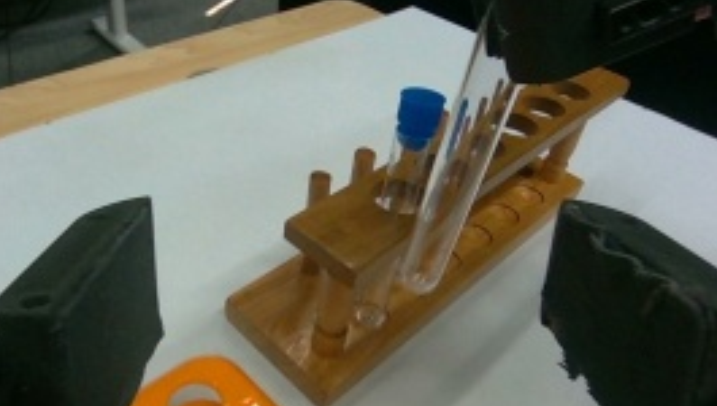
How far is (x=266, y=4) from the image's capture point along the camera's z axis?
225.7 cm

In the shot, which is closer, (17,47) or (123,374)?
(123,374)

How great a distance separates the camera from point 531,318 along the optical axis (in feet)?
1.032

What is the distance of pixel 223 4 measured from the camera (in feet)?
7.223

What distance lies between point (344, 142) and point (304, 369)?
204 millimetres

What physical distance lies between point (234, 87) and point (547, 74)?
1.145ft

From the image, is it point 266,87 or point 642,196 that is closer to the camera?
point 642,196

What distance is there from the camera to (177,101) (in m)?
0.426

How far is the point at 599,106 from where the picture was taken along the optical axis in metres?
0.329

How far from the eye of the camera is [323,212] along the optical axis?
0.721ft

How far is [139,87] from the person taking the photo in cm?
47.4

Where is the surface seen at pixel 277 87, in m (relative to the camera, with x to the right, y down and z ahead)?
(-0.065, -0.090, 0.461)

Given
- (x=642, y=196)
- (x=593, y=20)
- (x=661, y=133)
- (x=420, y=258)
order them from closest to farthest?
(x=593, y=20), (x=420, y=258), (x=642, y=196), (x=661, y=133)

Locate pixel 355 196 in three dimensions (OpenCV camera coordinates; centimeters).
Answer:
(-0.2, -0.3, 23.0)

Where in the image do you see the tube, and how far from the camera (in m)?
(450, 182), 0.166 m

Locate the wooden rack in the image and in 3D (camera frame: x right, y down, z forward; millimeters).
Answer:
[344,234], at (-5, 11, 213)

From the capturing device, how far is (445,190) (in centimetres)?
16.8

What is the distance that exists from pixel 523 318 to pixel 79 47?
6.067 feet
